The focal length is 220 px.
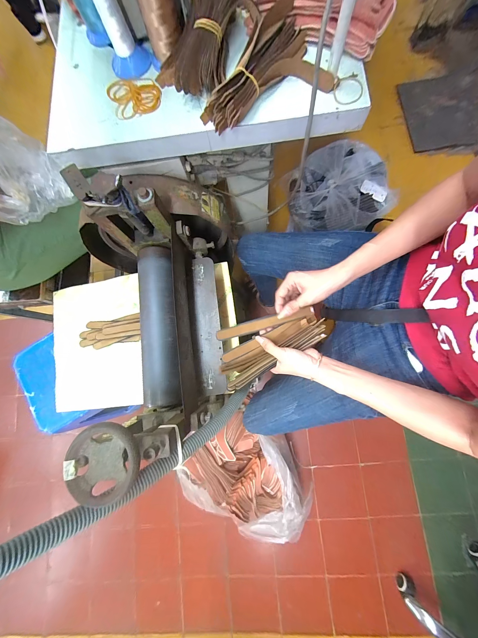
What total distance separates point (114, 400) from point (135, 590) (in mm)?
934

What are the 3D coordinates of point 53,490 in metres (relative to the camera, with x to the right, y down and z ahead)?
(-0.807, 0.748, 0.969)

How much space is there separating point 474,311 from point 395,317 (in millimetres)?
142

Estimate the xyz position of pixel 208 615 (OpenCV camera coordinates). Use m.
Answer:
(-0.119, 1.146, 0.861)

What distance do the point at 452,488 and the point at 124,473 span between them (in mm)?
1316

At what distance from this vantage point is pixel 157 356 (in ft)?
1.319

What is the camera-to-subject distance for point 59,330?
625 mm

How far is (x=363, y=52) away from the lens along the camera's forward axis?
34.6 cm

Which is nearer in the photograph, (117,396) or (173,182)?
(173,182)

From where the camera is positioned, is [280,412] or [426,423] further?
[280,412]

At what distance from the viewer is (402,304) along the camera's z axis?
1.206 feet

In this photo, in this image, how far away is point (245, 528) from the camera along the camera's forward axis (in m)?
0.785

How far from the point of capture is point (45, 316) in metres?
0.876

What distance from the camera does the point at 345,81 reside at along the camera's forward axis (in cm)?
34.6

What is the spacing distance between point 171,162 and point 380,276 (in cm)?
44.4

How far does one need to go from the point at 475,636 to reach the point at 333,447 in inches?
25.39

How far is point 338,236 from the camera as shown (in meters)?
0.500

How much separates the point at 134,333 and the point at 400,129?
1607mm

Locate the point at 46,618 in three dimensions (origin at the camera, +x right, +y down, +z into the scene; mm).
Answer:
(-707, 1101, 818)

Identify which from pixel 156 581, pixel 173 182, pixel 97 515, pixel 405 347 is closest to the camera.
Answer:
pixel 97 515

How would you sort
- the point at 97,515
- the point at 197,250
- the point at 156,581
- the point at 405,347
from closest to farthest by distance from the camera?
the point at 97,515
the point at 405,347
the point at 197,250
the point at 156,581

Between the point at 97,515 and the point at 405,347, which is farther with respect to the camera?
the point at 405,347

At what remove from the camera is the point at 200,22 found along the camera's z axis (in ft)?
1.053
